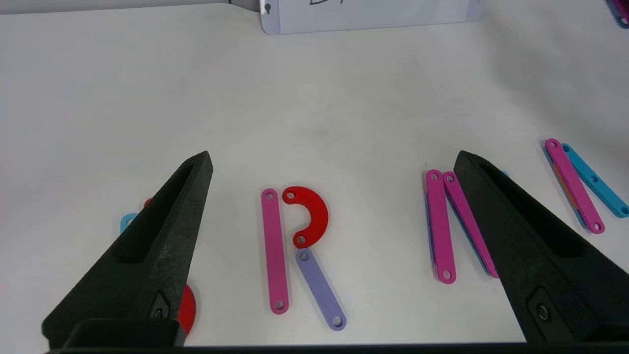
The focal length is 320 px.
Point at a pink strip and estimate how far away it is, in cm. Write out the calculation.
Location: (273, 239)
Edge pixels: (269, 188), (280, 313)
Size in pixels = √((280 − 269)² + (313 − 188)²) = 125 px
Actual size ≈ 12.9 cm
Distance = focal length × actual size / size in pixels = 320 × 12.9 / 125 = 33.0 cm
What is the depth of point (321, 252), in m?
0.34
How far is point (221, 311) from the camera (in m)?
0.31
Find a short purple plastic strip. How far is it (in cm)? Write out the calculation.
Location: (308, 266)
Edge pixels: (299, 249), (341, 329)
Size in pixels = √((341 − 299)² + (329 − 249)²) = 90 px
Actual size ≈ 8.7 cm
Distance = focal length × actual size / size in pixels = 320 × 8.7 / 90 = 30.9 cm
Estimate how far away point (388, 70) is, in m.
0.45
